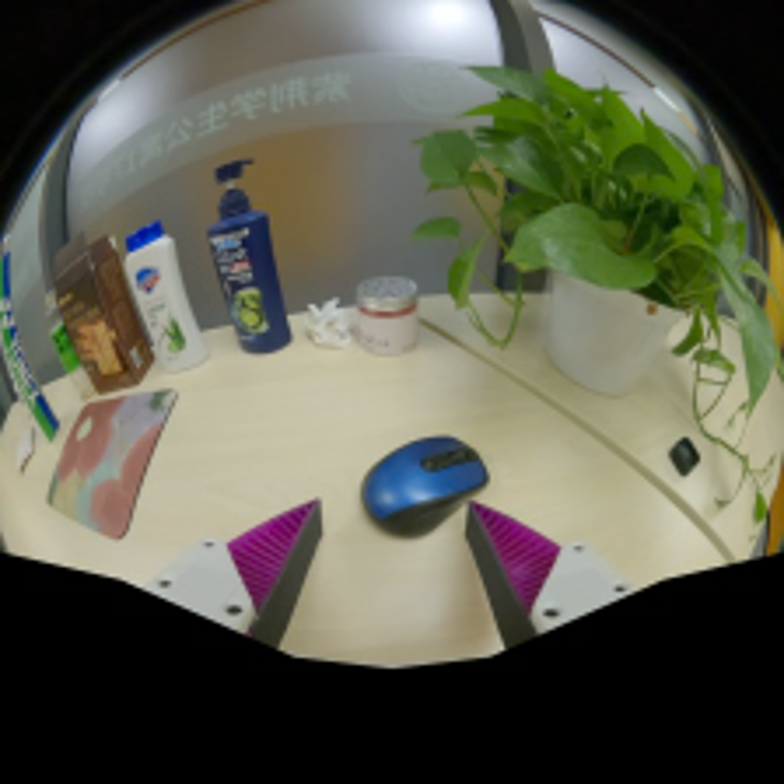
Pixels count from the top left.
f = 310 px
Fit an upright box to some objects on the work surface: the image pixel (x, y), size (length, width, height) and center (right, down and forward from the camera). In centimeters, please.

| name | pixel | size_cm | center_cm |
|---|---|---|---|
| blue computer mouse | [414, 488] | [8.4, 5.1, 3.4] | [2.3, 6.6, 20.4] |

